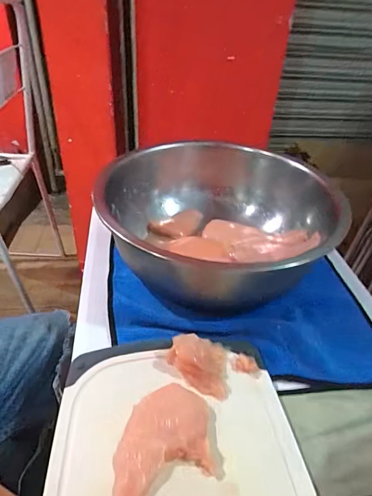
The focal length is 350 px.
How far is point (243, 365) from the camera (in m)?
0.409
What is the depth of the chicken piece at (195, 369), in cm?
40.1
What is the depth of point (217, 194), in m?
0.507
